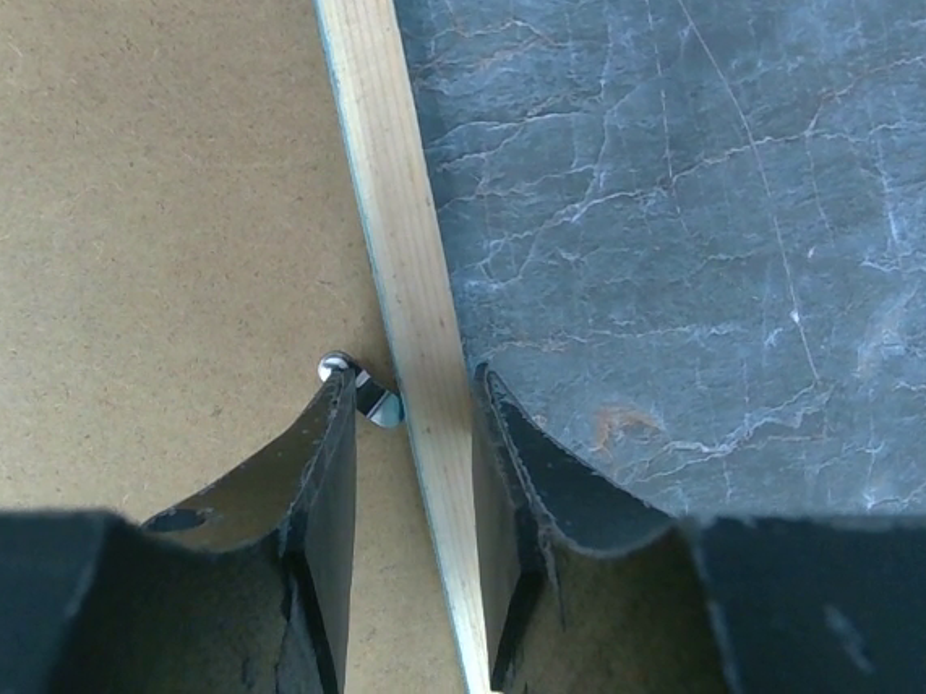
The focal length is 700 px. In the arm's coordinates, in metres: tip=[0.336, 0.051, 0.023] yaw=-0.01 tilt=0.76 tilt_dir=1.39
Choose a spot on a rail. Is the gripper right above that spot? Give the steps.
Rail: pixel (383, 127)
Spot straight below the gripper: (411, 376)
Error right in the image: about -0.007 m
Error up in the image: about 0.055 m
Image right, in the arm's axes = (cos(yaw), sin(yaw)) = (cos(-0.01), sin(-0.01)) = (1.000, -0.010)
Image up, in the arm's axes = (-sin(yaw), cos(yaw)) = (0.010, 1.000)
Move = error right * image right + error up * image up = -0.007 * (1.000, -0.010) + 0.055 * (0.010, 1.000) = (-0.006, 0.055) m
Target = tip + move = (0.336, 0.051) + (-0.006, 0.055) = (0.330, 0.106) m
Distance to move = sqrt((-0.006)^2 + 0.055^2) = 0.055 m
Lined up (within 0.02 m)? 0.055 >= 0.02, so no
